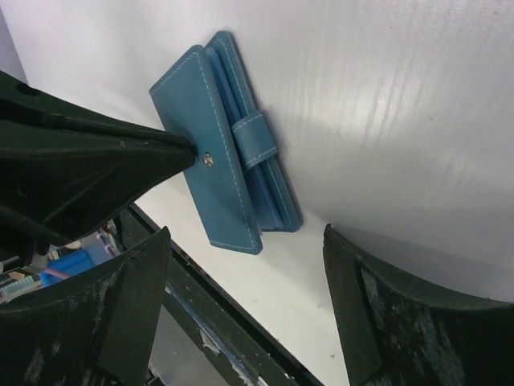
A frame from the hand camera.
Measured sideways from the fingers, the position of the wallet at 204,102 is 2 centimeters to the left.
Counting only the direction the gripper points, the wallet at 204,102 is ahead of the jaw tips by 5 centimeters.
